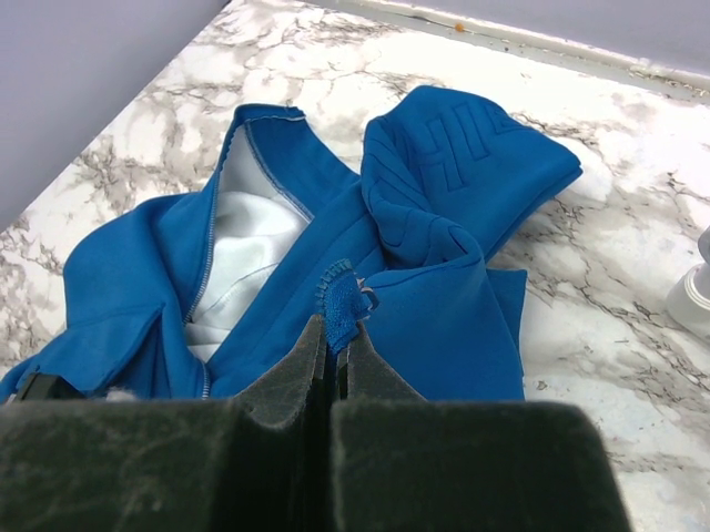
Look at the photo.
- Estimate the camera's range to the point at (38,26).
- The point at (38,26) sits about 0.546 m away.
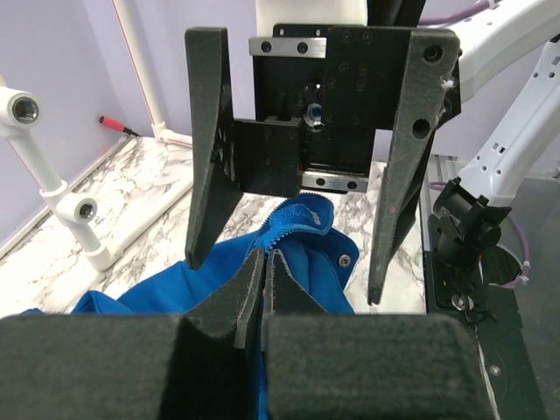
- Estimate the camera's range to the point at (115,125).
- The point at (115,125) sits about 0.850 m away.
